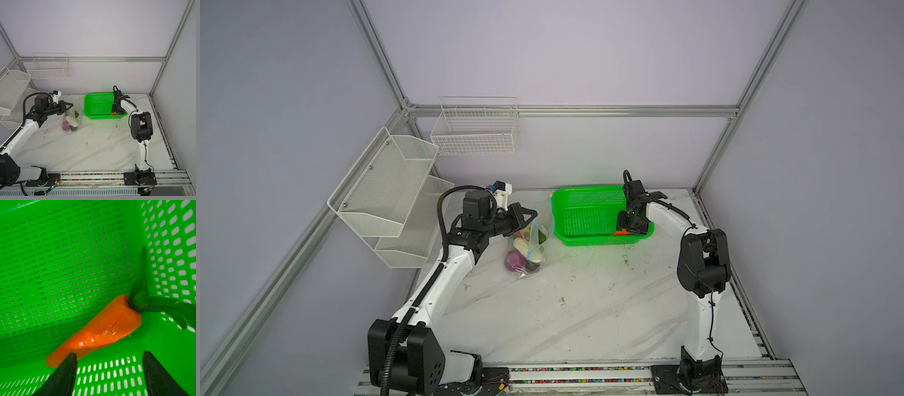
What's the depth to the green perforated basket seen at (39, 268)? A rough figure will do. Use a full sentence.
The green perforated basket seen at (39, 268) has a depth from the camera of 15 centimetres.
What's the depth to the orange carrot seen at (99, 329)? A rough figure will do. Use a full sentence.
The orange carrot seen at (99, 329) has a depth from the camera of 12 centimetres.
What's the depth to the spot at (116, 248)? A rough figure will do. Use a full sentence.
The spot at (116, 248) has a depth from the camera of 13 centimetres.
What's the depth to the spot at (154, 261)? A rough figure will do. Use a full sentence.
The spot at (154, 261) has a depth from the camera of 11 centimetres.
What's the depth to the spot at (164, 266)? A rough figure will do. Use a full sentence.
The spot at (164, 266) has a depth from the camera of 10 centimetres.
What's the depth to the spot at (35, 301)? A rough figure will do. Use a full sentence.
The spot at (35, 301) has a depth from the camera of 16 centimetres.
